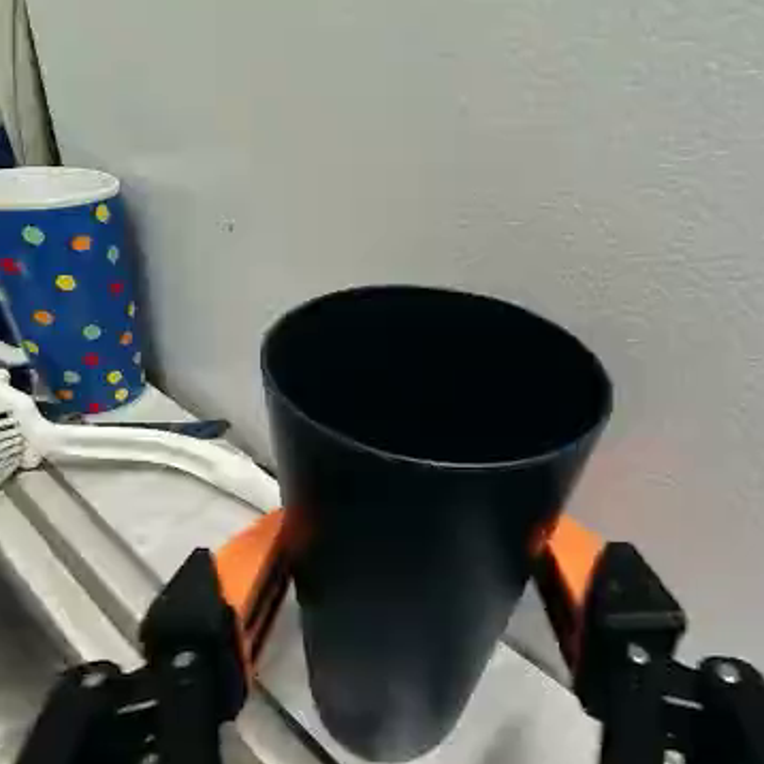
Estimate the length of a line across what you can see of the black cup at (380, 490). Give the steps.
Physical span ≈ 12.6 cm
Endpoints: (305, 646), (476, 295)
Span in pixels = √((476 - 305)² + (646 - 295)²) = 390 px
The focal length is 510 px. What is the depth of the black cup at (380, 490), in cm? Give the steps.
Depth = focal length · physical span / span in pixels = 510 · 12.6 / 390 = 16.5 cm
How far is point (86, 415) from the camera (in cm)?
35.0
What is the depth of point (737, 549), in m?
0.17
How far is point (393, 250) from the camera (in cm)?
20.2
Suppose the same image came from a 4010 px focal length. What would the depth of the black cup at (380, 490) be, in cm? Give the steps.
Depth = focal length · physical span / span in pixels = 4010 · 12.6 / 390 = 129.6 cm
